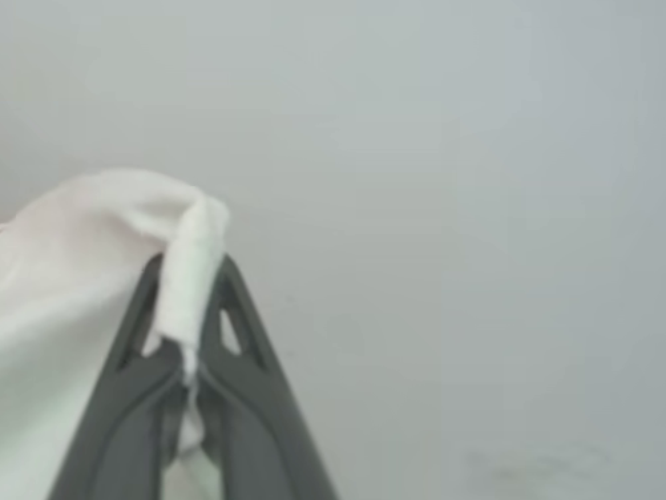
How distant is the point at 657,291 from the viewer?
463mm

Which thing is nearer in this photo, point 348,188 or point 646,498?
point 348,188

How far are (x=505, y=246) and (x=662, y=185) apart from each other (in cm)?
9.1

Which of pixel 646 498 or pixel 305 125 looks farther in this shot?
pixel 646 498

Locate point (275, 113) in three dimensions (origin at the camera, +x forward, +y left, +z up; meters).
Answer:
(0.400, 0.035, 0.084)

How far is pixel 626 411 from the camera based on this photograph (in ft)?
1.701

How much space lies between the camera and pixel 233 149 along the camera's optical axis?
413 mm

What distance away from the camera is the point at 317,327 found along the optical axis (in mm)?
487

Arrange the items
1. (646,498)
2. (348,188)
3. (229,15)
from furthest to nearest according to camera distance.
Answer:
(646,498) → (348,188) → (229,15)

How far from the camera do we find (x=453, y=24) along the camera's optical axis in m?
0.374

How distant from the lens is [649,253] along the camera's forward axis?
44.9 centimetres

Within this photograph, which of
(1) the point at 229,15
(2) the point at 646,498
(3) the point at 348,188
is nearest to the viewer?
(1) the point at 229,15

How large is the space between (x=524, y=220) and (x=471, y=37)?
12.2 centimetres

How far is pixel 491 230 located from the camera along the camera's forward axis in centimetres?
44.2

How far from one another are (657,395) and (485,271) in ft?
0.526

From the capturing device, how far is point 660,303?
0.468m

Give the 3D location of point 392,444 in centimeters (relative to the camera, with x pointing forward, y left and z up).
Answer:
(54.5, -4.6, -15.5)

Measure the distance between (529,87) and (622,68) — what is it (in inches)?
1.84

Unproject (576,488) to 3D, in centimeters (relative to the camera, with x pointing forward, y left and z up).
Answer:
(56.3, -18.7, -18.7)

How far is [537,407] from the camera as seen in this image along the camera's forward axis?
519 millimetres

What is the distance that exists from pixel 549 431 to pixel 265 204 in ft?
0.915

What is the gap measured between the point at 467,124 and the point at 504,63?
39 millimetres
